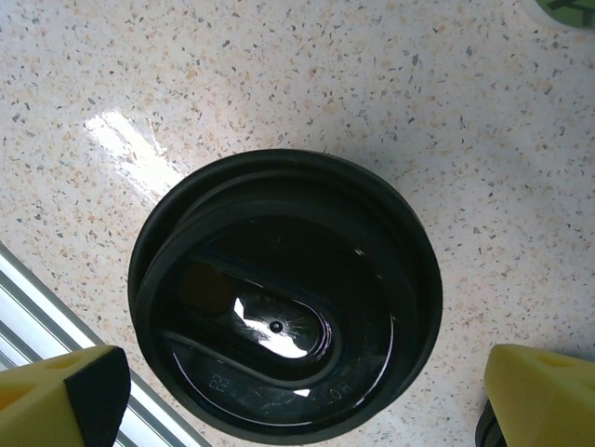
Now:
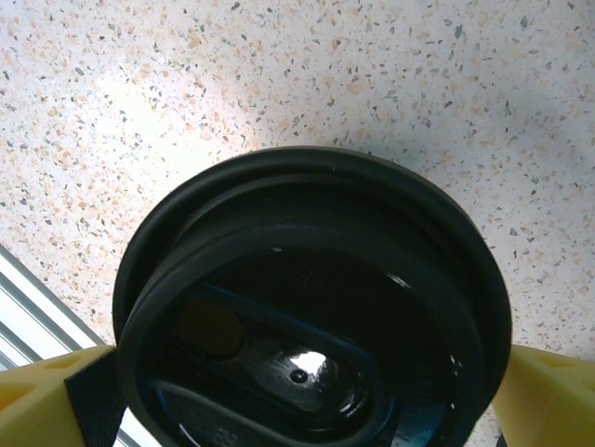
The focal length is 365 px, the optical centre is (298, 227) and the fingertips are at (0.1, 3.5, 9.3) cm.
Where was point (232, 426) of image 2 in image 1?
[224, 370]
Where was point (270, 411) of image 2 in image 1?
[254, 356]
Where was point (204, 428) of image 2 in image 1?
[203, 375]
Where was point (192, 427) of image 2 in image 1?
[193, 374]
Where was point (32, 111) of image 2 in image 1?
[48, 136]
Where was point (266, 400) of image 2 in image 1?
[251, 348]
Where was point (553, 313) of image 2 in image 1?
[519, 304]
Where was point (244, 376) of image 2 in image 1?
[233, 329]
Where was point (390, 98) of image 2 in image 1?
[361, 116]
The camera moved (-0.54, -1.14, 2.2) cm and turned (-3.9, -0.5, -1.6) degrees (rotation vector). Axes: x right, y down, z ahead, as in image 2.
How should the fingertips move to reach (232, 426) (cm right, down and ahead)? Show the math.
In image 1: (224, 370)
Lens distortion: small
Without the rotation = (224, 370) rotated by (3.9, 0.5, 1.6) degrees = (225, 340)
Parallax in y = 340 − 426 = -86 px
Pixels from centre = 340 − 227 = 113 px
Depth = (focal length × move down − pixels from centre × move ahead) / parallax = (365 × (-1.14) − 113 × 2.2) / (-86) = (-416.1 − 248.6) / (-86) = -664.7 / (-86) = 7.7 cm
Right of the camera = (x − centre x) × depth / focal length = (232 − 298) × 7.7 / 365 = -1.4 cm
Down from the camera = (y − centre y) × depth / focal length = (426 − 227) × 7.7 / 365 = 4.2 cm
From the fingertips = (right, down, depth) − fingertips = (-1.4, 4.2, 7.7) − (0.1, 3.5, 9.3) = (-1.5, 0.7, -1.6) cm
Between the fingers? yes
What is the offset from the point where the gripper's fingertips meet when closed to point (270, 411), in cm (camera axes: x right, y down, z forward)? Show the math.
In image 1: (254, 356)
Lens distortion: small
Without the rotation = (254, 356) rotated by (3.9, 0.5, 1.6) degrees = (255, 327)
Parallax in y = 327 − 411 = -84 px
Pixels from centre = 327 − 227 = 100 px
Depth = (focal length × move down − pixels from centre × move ahead) / parallax = (365 × (-1.14) − 100 × 2.2) / (-84) = (-416.1 − 220) / (-84) = -636.1 / (-84) = 7.6 cm
Right of the camera = (x − centre x) × depth / focal length = (270 − 298) × 7.6 / 365 = -0.6 cm
Down from the camera = (y − centre y) × depth / focal length = (411 − 227) × 7.6 / 365 = 3.8 cm
From the fingertips = (right, down, depth) − fingertips = (-0.6, 3.8, 7.6) − (0.1, 3.5, 9.3) = (-0.7, 0.3, -1.7) cm
Between the fingers? yes
